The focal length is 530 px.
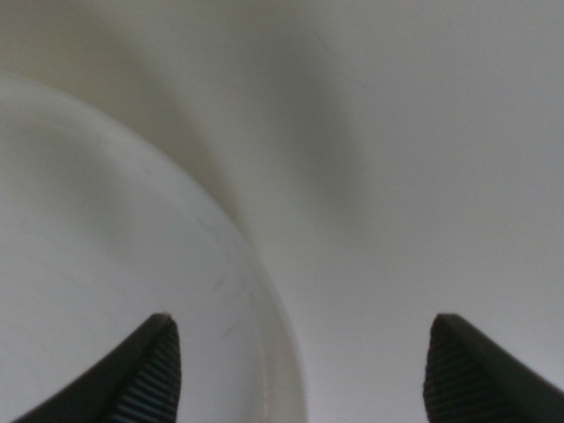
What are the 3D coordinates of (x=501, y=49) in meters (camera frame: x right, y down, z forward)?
(0.045, -0.033, 0.111)

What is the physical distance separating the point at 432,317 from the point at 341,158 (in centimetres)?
4.3

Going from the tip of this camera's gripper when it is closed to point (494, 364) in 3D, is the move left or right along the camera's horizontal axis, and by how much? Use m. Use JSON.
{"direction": "right", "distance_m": 0.032}

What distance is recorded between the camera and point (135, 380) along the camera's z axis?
8.8cm

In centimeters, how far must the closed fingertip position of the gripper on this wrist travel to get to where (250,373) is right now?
1.9

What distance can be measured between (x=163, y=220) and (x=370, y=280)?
49 millimetres

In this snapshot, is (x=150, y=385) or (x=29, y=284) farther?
(x=29, y=284)

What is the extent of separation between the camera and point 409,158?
116mm

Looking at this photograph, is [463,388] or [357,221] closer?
[463,388]

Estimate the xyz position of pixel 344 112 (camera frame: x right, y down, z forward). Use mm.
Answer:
(13, -21, 114)

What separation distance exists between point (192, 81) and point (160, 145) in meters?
0.015

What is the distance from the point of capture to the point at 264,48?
0.367 ft

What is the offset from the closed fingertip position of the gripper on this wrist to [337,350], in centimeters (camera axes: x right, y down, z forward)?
(0.9, 0.0, 0.7)

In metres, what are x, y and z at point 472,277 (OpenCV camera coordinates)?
(0.043, 0.015, 0.122)

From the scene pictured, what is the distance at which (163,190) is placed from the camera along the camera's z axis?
119 millimetres

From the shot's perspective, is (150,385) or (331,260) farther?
(331,260)

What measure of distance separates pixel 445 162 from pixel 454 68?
0.064 feet

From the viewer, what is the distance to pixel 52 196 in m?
0.119

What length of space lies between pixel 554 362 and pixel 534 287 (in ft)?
0.065

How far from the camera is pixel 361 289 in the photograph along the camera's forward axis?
0.123m

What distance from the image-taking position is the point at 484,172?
116 millimetres

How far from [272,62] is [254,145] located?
0.018 m

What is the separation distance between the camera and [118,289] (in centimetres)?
12.6

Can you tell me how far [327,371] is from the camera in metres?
0.128
